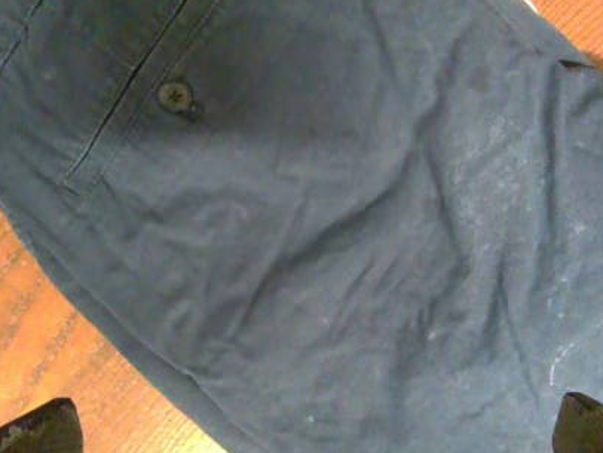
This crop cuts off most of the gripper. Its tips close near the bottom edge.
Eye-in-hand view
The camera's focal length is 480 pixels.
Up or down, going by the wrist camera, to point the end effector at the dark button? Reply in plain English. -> In the gripper's camera frame, the direction toward the dark button is up.
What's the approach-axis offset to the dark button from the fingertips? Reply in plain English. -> Along where the gripper points, the separation between its tips and the dark button is 17.7 cm.
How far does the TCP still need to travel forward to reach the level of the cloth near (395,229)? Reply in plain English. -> The fingertips would draw level with the cloth near (395,229) after a forward move of 16.1 cm.
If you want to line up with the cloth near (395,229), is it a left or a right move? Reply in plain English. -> Compared with the jaws, the cloth near (395,229) is off to the right.
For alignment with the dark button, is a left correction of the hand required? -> Yes.
